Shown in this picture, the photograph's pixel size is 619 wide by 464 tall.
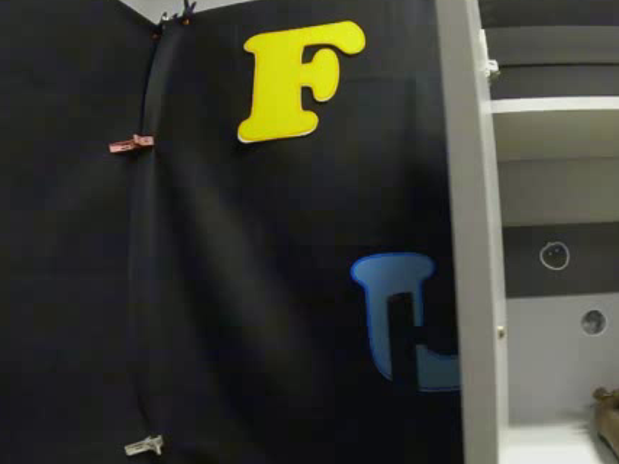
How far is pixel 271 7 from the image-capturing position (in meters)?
1.068

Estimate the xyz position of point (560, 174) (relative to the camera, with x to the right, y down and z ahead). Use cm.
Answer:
(36.5, -10.5, 61.1)

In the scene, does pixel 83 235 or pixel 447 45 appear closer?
pixel 447 45

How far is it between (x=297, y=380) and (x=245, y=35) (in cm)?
93.0

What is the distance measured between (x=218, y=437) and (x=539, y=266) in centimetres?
78.8

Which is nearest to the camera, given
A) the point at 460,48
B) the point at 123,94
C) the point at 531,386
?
the point at 460,48

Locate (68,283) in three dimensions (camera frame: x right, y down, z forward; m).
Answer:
(-0.469, 0.095, 0.803)

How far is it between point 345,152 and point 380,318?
1.328 feet

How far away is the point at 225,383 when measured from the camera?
957 mm

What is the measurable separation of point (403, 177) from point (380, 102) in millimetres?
203

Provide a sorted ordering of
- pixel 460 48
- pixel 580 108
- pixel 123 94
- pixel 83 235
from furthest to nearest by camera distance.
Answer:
pixel 123 94
pixel 83 235
pixel 580 108
pixel 460 48

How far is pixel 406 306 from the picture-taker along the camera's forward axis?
923 mm

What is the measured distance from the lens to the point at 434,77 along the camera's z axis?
957 millimetres

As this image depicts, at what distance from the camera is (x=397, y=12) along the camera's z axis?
0.997 metres

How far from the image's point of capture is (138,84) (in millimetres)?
1038

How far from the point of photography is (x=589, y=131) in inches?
18.21

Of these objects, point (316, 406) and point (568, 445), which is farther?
point (316, 406)

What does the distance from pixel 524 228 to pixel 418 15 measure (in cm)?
69.3

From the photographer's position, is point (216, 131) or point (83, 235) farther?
point (216, 131)

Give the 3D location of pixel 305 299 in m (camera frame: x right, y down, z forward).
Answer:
(-0.011, 0.159, 0.967)

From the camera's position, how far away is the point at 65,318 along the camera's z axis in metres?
0.779

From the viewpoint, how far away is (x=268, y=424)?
0.938m

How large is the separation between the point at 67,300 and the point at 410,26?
98.5cm
